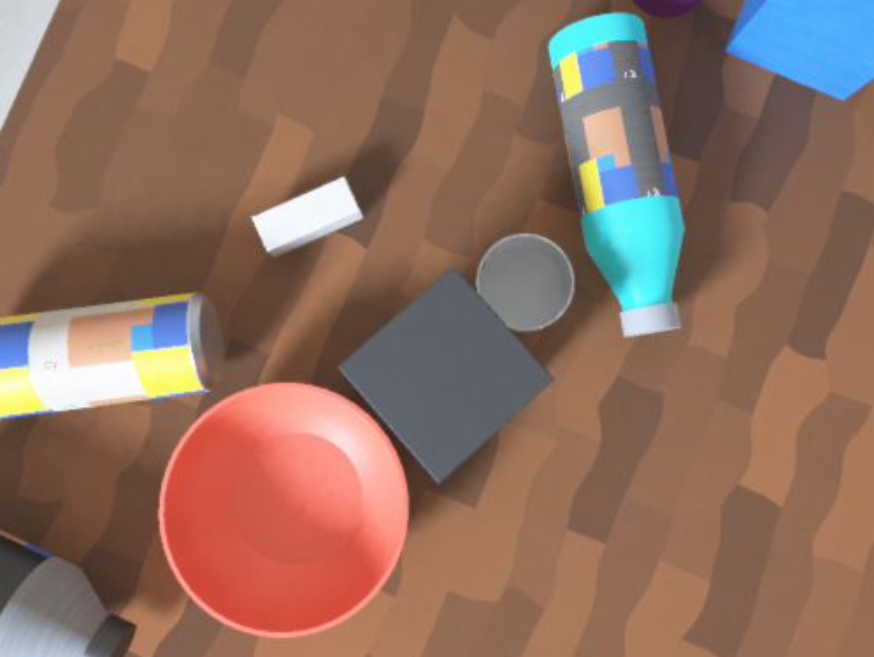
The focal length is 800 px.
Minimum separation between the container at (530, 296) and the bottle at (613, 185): 1.2 cm
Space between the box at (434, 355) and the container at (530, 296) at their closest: 0.5 cm
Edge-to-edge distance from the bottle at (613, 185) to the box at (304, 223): 11.9 cm
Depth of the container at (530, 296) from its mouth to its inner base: 2.4 cm
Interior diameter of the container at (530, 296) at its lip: 5.0 cm
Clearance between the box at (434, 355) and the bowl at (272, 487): 0.6 cm
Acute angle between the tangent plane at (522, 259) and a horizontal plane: 0°
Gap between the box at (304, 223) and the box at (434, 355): 6.5 cm
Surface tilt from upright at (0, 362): 90°
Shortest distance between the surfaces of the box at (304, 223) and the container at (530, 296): 7.3 cm
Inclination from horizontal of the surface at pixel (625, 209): 19°
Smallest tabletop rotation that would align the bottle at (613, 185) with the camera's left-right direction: 81°
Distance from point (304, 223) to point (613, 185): 16.7 cm
